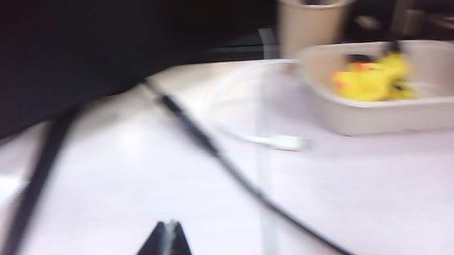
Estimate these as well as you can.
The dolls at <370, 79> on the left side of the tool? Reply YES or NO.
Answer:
NO
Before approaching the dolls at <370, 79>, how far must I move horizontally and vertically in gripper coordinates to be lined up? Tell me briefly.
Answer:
Shift 16.2 cm right and 7.8 cm down.
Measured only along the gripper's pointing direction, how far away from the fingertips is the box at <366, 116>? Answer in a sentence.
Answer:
The box at <366, 116> lies ahead of the gripper tips, along the gripper axis, by 19.3 cm.
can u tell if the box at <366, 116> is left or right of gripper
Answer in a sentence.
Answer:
With respect to the fingers, the box at <366, 116> is located on the right.
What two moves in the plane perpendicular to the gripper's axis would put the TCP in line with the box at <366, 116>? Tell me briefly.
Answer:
Go 14.3 cm right and 8.9 cm down.
